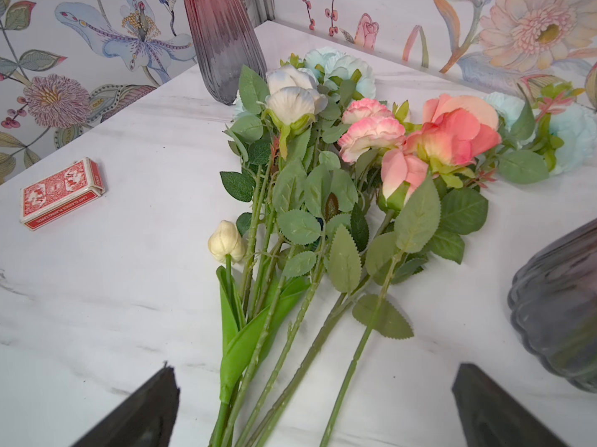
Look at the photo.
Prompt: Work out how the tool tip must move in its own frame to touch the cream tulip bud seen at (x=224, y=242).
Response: Using the gripper's own axes, the move from the fingertips to the cream tulip bud seen at (x=224, y=242) is 9 centimetres left, 5 centimetres down and 18 centimetres forward.

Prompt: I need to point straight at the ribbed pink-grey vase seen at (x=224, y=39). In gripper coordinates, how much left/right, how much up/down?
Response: The gripper should go 13 centimetres left and 13 centimetres up.

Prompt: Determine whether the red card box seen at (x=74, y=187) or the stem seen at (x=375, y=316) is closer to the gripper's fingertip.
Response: The stem, it's closer.

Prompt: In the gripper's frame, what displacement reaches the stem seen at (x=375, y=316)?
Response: Measured from the fingertips in the gripper's own frame, the stem seen at (x=375, y=316) lies 5 centimetres right, 8 centimetres down and 12 centimetres forward.

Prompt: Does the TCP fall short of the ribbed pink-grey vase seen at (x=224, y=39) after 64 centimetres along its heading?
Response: No.

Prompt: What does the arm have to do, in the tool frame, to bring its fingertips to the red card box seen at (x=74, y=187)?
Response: In the end effector's own frame, reaching the red card box seen at (x=74, y=187) takes a move of 32 centimetres left, 3 centimetres down and 29 centimetres forward.

